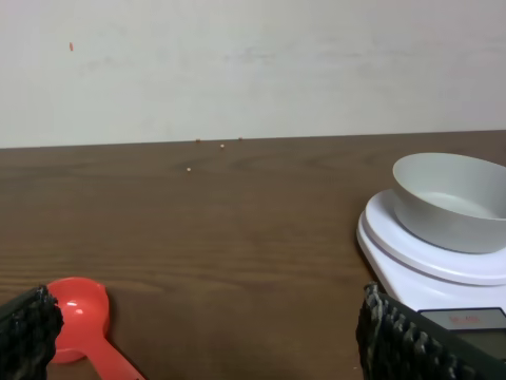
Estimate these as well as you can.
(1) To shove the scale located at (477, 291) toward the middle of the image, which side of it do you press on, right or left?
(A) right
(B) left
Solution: A
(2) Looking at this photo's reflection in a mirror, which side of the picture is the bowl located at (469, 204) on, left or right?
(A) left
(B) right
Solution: A
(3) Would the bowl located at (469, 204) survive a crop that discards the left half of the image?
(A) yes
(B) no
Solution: A
